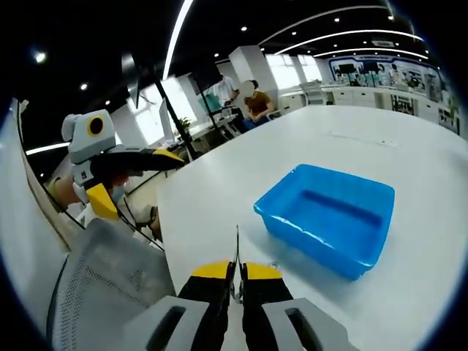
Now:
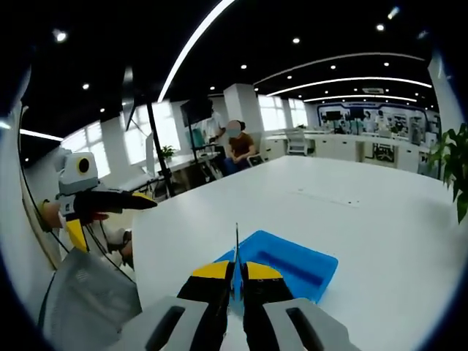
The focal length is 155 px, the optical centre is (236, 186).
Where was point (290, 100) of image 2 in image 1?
[300, 56]
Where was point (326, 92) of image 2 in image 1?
[335, 46]
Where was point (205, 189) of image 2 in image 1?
[228, 145]
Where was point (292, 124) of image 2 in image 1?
[306, 80]
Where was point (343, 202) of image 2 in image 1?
[377, 142]
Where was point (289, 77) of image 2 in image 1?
[294, 33]
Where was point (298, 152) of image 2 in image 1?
[318, 104]
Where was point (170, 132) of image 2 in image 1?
[183, 105]
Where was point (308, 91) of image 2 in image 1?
[316, 45]
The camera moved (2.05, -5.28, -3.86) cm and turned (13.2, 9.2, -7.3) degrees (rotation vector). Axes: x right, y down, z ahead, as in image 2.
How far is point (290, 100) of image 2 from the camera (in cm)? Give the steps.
In image 1: (300, 56)
Lens distortion: too large to triangulate
Depth ~ 512.8 cm
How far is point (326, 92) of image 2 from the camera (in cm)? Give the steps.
In image 1: (335, 46)
Lens distortion: too large to triangulate
Depth ~ 426.5 cm
